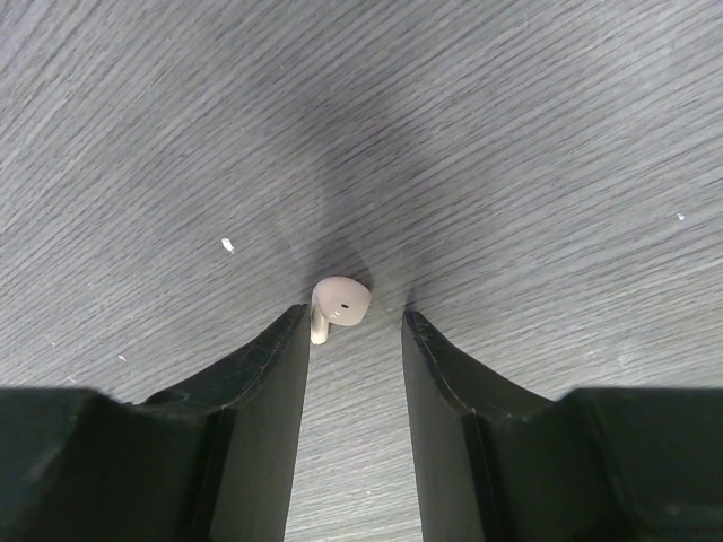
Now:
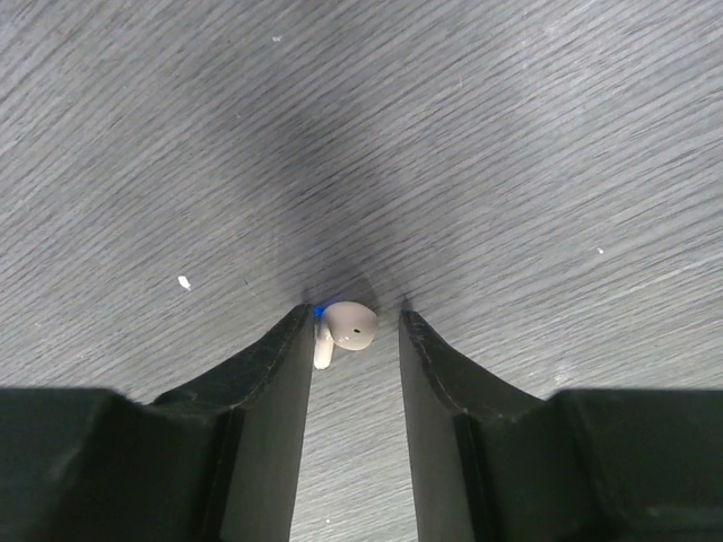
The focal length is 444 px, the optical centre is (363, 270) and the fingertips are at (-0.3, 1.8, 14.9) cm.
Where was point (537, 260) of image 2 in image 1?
[604, 226]
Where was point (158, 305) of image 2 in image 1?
[203, 268]
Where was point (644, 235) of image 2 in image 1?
out of view
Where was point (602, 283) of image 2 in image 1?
[680, 254]
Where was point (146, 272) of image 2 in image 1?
[191, 234]
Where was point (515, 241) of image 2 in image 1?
[580, 204]
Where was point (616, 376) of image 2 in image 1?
[688, 360]
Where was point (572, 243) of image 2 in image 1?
[646, 207]
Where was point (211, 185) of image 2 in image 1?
[255, 143]
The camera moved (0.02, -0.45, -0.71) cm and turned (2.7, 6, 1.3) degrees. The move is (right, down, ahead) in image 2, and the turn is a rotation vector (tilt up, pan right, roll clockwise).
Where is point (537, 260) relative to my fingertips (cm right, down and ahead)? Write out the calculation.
Match in image 1: (604, 226)
Lens distortion: small
Corrected for the turn = (604, 226) rotated by (-2.7, -6, -1.3) degrees = (545, 244)
Parallax in y = 244 - 260 = -16 px
Pixels from centre = 244 - 270 = -26 px
Depth = (focal length * move down - pixels from centre * move ahead) / parallax = (444 * (-0.45) - (-26) * (-0.71)) / (-16) = (-199.8 - 18.46) / (-16) = -218.26 / (-16) = 13.6 cm
Right of the camera = (x - centre x) * depth / focal length = (537 - 363) * 13.6 / 444 = 5.3 cm
Down from the camera = (y - centre y) * depth / focal length = (260 - 270) * 13.6 / 444 = -0.3 cm
Offset = (right, down, depth) - fingertips = (5.3, -0.3, 13.6) - (-0.3, 1.8, 14.9) = (5.6, -2.1, -1.3) cm
Would the fingertips close on that exact spot? no
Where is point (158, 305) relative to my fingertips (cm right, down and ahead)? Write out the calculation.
Match in image 1: (203, 268)
Lens distortion: small, but there's too little parallax to triangulate reliably
Estimated depth: about 15.3 cm
Right of the camera = (x - centre x) * depth / focal length = (158 - 363) * 15.3 / 444 = -7.1 cm
Down from the camera = (y - centre y) * depth / focal length = (305 - 270) * 15.3 / 444 = 1.2 cm
Offset = (right, down, depth) - fingertips = (-7.1, 1.2, 15.3) - (-0.3, 1.8, 14.9) = (-6.8, -0.6, 0.4) cm
Would the fingertips close on that exact spot? no
